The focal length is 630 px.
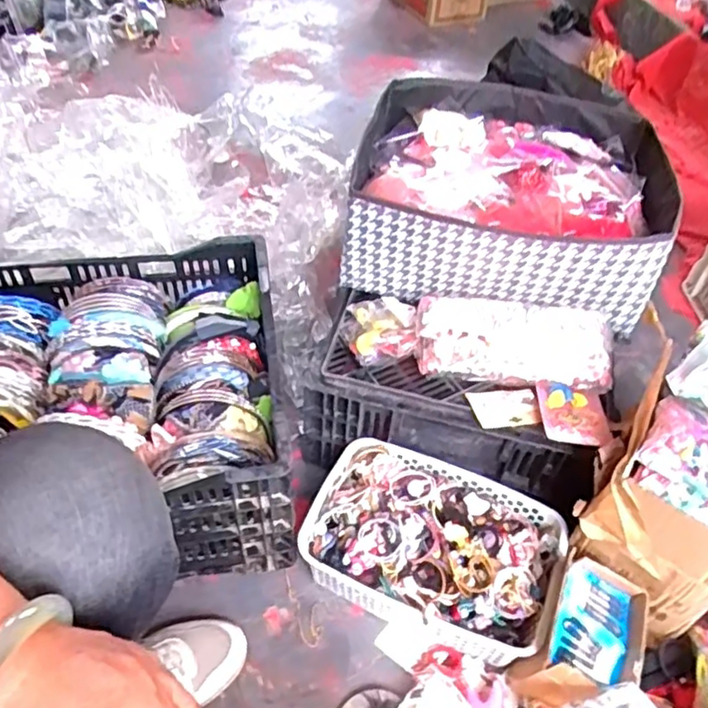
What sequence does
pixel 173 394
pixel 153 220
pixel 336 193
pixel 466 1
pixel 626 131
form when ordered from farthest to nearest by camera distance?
pixel 466 1
pixel 336 193
pixel 153 220
pixel 626 131
pixel 173 394

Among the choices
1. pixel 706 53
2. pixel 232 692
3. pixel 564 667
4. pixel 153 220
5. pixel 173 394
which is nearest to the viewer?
pixel 564 667

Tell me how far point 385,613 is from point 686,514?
0.367 meters

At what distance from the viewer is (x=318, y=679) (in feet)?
2.394

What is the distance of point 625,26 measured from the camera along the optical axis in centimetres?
192.3

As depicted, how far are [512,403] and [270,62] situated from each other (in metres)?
1.366

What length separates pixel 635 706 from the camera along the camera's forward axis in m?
0.607

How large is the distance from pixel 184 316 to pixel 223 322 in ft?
0.245

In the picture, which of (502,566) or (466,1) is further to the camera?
(466,1)

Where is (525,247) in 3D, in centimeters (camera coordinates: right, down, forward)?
(20.0, -12.4, 73.2)

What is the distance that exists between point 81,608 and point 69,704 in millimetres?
95

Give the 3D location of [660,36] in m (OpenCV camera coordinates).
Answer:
(0.874, -0.905, 1.790)

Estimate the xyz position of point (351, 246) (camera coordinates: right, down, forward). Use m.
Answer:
(-0.004, -0.141, 0.827)

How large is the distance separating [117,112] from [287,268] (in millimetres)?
426

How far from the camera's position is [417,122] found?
3.022ft

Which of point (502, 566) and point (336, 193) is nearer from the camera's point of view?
point (502, 566)

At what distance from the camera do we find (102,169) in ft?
3.756

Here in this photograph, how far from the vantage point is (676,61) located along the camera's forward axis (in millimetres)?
1720

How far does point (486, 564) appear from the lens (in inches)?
28.86

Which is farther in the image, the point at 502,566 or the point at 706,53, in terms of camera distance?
the point at 706,53

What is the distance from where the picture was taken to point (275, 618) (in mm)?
772

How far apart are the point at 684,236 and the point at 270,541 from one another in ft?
3.609

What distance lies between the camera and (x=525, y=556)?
74.8 centimetres
